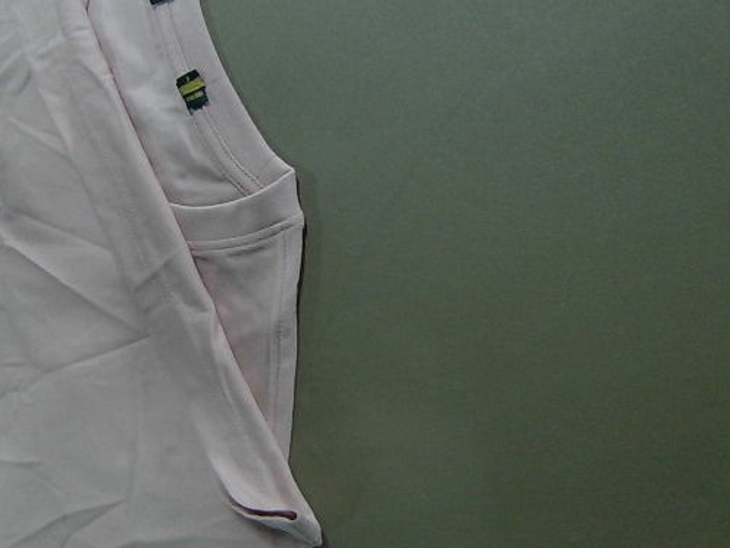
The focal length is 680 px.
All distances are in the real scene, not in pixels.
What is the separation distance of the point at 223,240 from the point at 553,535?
183mm

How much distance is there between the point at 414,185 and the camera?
28.7 centimetres

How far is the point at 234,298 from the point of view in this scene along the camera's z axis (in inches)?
12.03

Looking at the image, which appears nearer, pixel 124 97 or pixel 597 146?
pixel 597 146

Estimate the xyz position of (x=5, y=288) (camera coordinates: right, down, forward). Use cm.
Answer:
(-18.0, 0.7, 33.4)

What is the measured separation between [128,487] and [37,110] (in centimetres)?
18.8

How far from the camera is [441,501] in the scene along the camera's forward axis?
284 mm

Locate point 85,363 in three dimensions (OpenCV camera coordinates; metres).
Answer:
(-0.134, 0.043, 0.323)

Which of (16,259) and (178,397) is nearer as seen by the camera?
(178,397)

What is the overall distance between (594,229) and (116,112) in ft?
0.72

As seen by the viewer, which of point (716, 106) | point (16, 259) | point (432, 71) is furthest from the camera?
point (16, 259)

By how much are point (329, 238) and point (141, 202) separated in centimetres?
9.1

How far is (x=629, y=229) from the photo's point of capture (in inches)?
10.51

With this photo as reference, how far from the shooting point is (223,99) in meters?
0.31

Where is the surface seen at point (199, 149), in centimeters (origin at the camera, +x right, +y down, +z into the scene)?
(-7.7, -5.8, 30.9)

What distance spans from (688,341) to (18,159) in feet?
1.03

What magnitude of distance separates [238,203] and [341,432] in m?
0.11

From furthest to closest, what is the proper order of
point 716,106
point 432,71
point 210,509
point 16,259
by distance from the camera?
1. point 16,259
2. point 210,509
3. point 432,71
4. point 716,106

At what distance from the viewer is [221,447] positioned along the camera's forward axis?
305 mm

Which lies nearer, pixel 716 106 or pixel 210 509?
pixel 716 106

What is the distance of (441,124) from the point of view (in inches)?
11.20

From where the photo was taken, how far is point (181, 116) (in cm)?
31.1

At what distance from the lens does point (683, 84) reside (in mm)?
262
